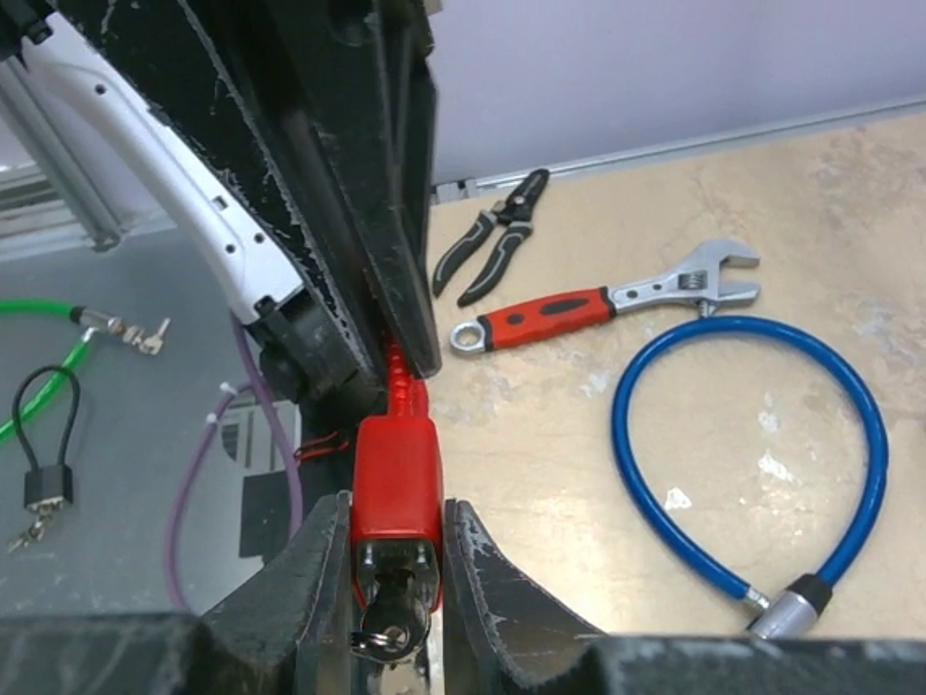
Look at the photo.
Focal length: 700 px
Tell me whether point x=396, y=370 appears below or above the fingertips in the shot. In the shot, point x=396, y=370 is above the fingertips.
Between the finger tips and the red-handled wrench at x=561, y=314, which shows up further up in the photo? In the photo, the red-handled wrench at x=561, y=314 appears further up.
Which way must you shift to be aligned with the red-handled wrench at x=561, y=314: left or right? Confirmed: right.
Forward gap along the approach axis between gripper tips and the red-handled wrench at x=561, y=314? 35.0 centimeters from the fingertips.
